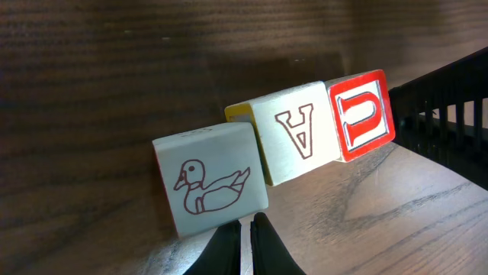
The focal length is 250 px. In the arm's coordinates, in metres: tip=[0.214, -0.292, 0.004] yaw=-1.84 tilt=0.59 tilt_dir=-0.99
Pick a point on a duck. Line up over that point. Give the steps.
Duck: pixel (209, 197)
Going straight down, the gripper lands at: (230, 213)
Gap right in the picture ≈ -0.018 m
Gap up in the picture ≈ 0.016 m
Picture right, in the arm's axes = (cos(yaw), sin(yaw)) = (cos(-1.84), sin(-1.84)) = (-0.266, -0.964)
Picture up, in the arm's axes = (-sin(yaw), cos(yaw)) = (0.964, -0.266)
Move = gap right × picture right + gap up × picture up = -0.018 × (-0.266, -0.964) + 0.016 × (0.964, -0.266) = (0.020, 0.013) m
Target = tip + move = (0.214, -0.292) + (0.020, 0.013) = (0.234, -0.279) m
Length of the move = √(0.020² + 0.013²) = 0.024 m
Already lined up (within 0.02 m)? 0.024 ≥ 0.02, so no
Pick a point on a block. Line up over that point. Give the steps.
Block: pixel (207, 156)
Going straight down, the gripper lands at: (230, 213)
Gap right in the picture ≈ -0.018 m
Gap up in the picture ≈ 0.028 m
Picture right, in the arm's axes = (cos(yaw), sin(yaw)) = (cos(-1.84), sin(-1.84)) = (-0.266, -0.964)
Picture up, in the arm's axes = (-sin(yaw), cos(yaw)) = (0.964, -0.266)
Move = gap right × picture right + gap up × picture up = -0.018 × (-0.266, -0.964) + 0.028 × (0.964, -0.266) = (0.032, 0.010) m
Target = tip + move = (0.214, -0.292) + (0.032, 0.010) = (0.246, -0.282) m
Length of the move = √(0.032² + 0.010²) = 0.034 m
Already lined up (within 0.02 m)? 0.034 ≥ 0.02, so no
